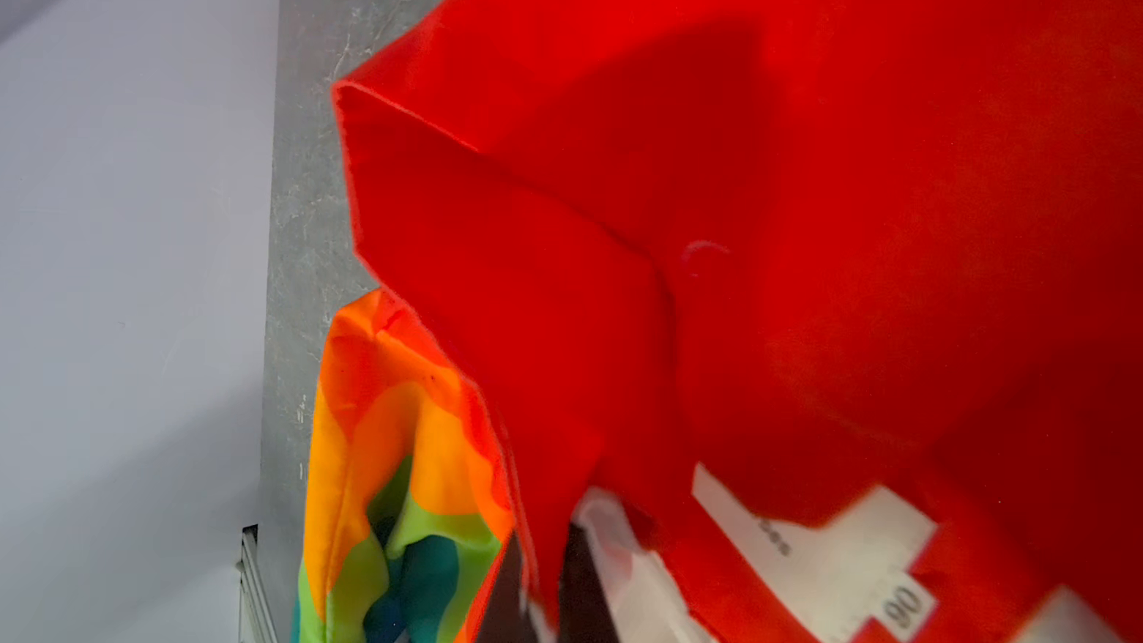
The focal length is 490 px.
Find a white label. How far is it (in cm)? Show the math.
Pixel: (903, 611)
Edge pixels: (884, 625), (923, 586)
Span in the image = √((923 - 884)² + (625 - 586)²) = 55 px
True span ≈ 1.0 cm
Depth = focal length · true span / span in the image = 490 · 1.0 / 55 = 8.9 cm
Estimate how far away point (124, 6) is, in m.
0.474
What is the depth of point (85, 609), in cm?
57.1
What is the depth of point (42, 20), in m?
0.443
